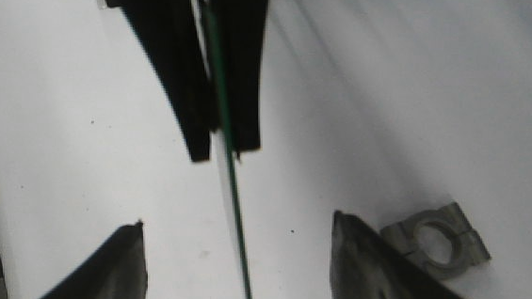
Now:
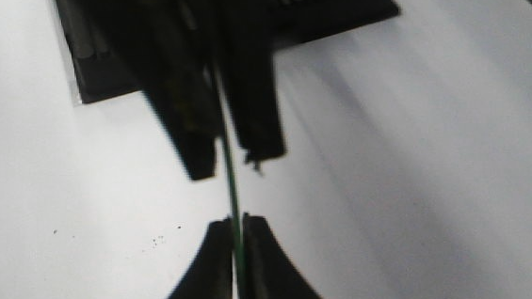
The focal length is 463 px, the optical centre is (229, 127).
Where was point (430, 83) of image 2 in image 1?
[433, 0]
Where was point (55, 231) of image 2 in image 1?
[92, 122]
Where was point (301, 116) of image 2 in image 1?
[315, 26]
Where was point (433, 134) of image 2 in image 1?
[434, 47]
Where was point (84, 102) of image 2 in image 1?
[109, 5]
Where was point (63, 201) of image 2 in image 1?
[97, 96]
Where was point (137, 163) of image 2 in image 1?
hidden
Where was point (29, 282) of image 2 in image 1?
[73, 163]
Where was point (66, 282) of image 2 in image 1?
[106, 164]
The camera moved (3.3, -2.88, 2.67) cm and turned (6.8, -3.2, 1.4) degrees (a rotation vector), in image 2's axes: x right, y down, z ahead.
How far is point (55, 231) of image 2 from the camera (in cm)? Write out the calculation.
In image 1: (92, 122)
Lens distortion: small
Corrected for the turn = (92, 122) rotated by (-6.8, 3.2, -1.4) degrees = (120, 180)
Shift in x = 120 - 55 = 65 px
Pixels from centre = 120 - 229 = -109 px
Depth = (focal length * move right - pixels from centre * move ahead) / shift = (463 * 3.3 - (-109) * 2.67) / 65 = (1527.9 - (-291.03)) / 65 = 1818.93 / 65 = 28.0 cm
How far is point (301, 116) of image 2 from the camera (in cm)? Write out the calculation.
In image 1: (315, 26)
Lens distortion: small
Corrected for the turn = (315, 26) rotated by (-6.8, 3.2, -1.4) degrees = (338, 79)
Shift in x = 338 - 301 = 37 px
Pixels from centre = 338 - 229 = 109 px
Depth = (focal length * move right - pixels from centre * move ahead) / shift = (463 * 3.3 - 109 * 2.67) / 37 = (1527.9 - 291.03) / 37 = 1236.87 / 37 = 33.4 cm
